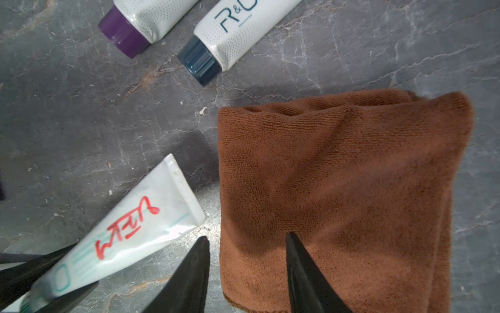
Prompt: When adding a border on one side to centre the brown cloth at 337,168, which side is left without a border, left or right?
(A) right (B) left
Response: (B) left

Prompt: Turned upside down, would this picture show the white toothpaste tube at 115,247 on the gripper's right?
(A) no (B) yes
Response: (B) yes

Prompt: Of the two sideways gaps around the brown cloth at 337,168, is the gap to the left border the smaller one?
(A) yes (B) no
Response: (B) no

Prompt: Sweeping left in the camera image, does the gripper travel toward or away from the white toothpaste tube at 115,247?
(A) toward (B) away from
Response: (A) toward

